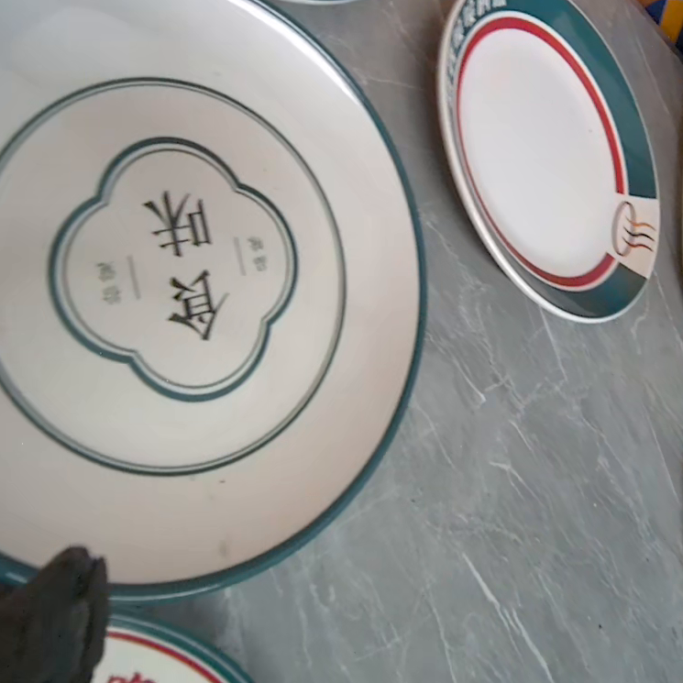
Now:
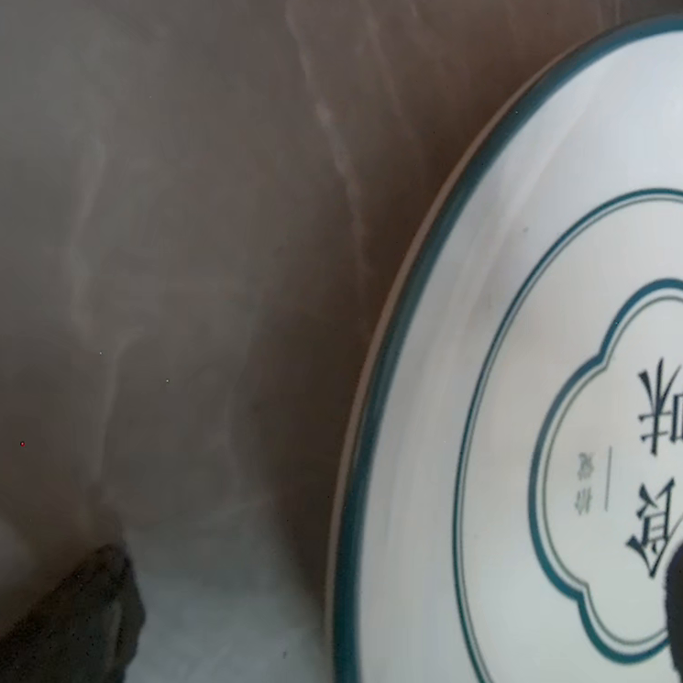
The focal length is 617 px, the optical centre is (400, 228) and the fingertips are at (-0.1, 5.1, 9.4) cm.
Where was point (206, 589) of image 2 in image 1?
out of view
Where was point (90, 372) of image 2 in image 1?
out of view
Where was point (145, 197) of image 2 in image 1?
out of view
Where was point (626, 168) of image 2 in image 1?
[75, 68]
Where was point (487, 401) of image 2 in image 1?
out of view
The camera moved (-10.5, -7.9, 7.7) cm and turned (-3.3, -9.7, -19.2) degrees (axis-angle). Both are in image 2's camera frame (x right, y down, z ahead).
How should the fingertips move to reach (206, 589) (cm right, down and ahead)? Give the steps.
Same point in image 1: out of view, so can't triangulate
Estimated depth ≈ 10.5 cm
Right of the camera ≈ -3.3 cm
Down from the camera ≈ 5.7 cm
Offset = (right, down, depth) - fingertips = (-3.3, 5.7, 10.5) - (-0.1, 5.1, 9.4) = (-3.2, 0.6, 1.1) cm
If I closed now, would that point be between the fingertips? maybe
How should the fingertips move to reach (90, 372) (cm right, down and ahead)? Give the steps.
Same point in image 1: out of view, so can't triangulate
Estimated depth ≈ 9.5 cm
Right of the camera = (x - centre x) × depth / focal length = (90 - 400) × 9.5 / 617 = -4.8 cm
Down from the camera = (y - centre y) × depth / focal length = (372 - 228) × 9.5 / 617 = 2.2 cm
Offset = (right, down, depth) - fingertips = (-4.8, 2.2, 9.5) - (-0.1, 5.1, 9.4) = (-4.7, -2.9, 0.1) cm
If I closed now, would that point be between the fingertips? no
